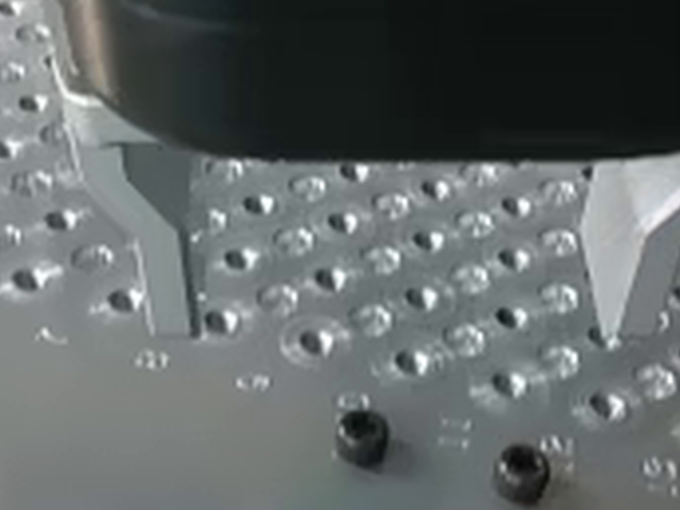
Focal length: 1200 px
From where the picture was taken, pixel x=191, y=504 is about 209 millimeters away.
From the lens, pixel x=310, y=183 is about 285 millimeters away.
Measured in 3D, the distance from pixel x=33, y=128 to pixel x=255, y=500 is 118 millimeters.
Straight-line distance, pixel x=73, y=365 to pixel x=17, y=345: 12 millimeters.
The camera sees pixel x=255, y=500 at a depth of 211 millimeters.
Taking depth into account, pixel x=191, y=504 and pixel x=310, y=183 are 99 millimeters apart.
